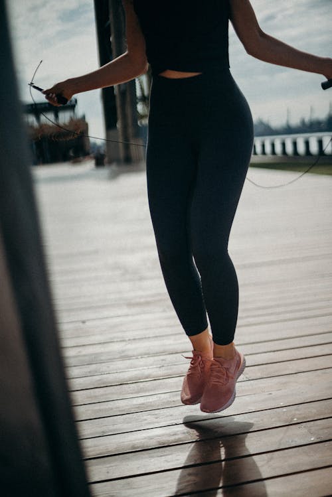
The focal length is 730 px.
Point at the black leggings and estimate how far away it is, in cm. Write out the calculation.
Position in the image: (198, 192)
Opposite edges: (196, 77), (200, 332)
Apparent size = √((200 - 196)² + (332 - 77)²) = 255 px
Real size ≈ 82.0 cm
Distance from the camera = focal length · real size / apparent size = 730 · 82.0 / 255 = 234.7 cm
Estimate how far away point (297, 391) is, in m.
2.65
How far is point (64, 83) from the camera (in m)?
2.35
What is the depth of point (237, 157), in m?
2.32
